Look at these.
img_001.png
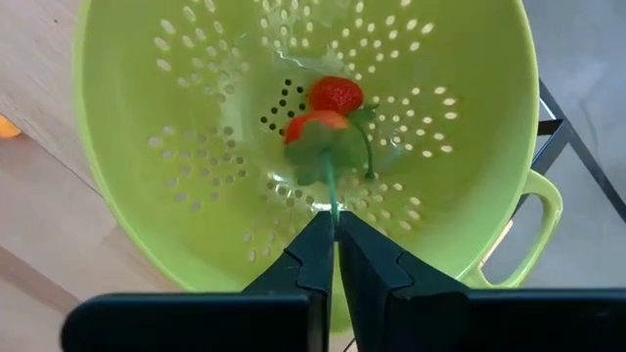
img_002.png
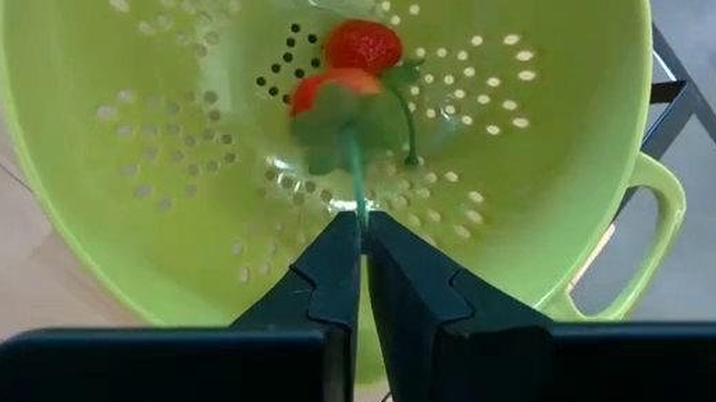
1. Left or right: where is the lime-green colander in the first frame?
left
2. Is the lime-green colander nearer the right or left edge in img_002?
left
